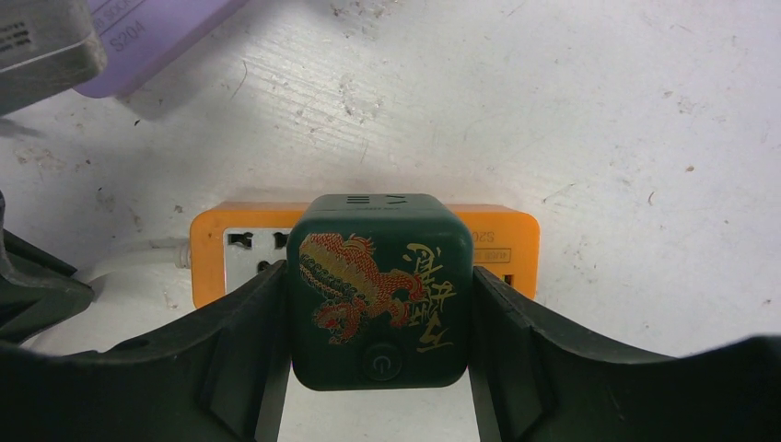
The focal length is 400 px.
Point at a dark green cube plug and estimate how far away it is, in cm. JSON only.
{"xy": [380, 252], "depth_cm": 11.4}
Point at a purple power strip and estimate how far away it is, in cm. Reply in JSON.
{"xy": [150, 29], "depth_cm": 15.4}
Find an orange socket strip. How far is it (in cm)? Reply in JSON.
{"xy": [506, 229], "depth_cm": 18.0}
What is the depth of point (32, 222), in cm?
18.8
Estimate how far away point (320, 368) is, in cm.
11.9
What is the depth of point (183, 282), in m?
0.201
